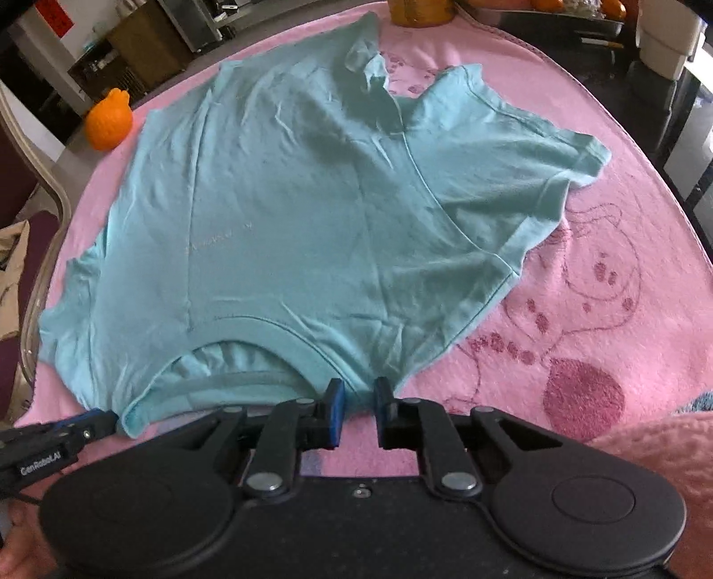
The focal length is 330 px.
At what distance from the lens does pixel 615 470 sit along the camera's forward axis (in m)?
0.048

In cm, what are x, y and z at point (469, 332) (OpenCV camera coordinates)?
(5.4, 1.3, 16.3)

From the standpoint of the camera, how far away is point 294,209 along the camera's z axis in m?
0.225

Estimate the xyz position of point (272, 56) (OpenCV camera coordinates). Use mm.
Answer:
(-131, -361, 363)

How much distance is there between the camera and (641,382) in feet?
0.419

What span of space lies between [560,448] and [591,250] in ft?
0.510

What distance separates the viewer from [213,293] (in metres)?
0.216

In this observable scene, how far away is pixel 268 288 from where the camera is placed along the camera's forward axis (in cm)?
20.5

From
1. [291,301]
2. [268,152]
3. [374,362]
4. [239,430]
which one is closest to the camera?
[239,430]

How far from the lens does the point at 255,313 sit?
0.200m

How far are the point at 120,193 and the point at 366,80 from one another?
32.8 cm

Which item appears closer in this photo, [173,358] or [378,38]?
[173,358]

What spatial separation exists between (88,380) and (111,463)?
0.860ft

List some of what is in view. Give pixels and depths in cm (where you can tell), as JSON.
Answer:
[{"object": "shirt", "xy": [290, 214], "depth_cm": 22.4}, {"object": "white container", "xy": [669, 40]}]

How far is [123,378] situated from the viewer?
0.211 m

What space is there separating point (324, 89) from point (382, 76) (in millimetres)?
60

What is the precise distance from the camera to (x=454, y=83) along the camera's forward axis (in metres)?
0.216

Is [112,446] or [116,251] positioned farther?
[116,251]
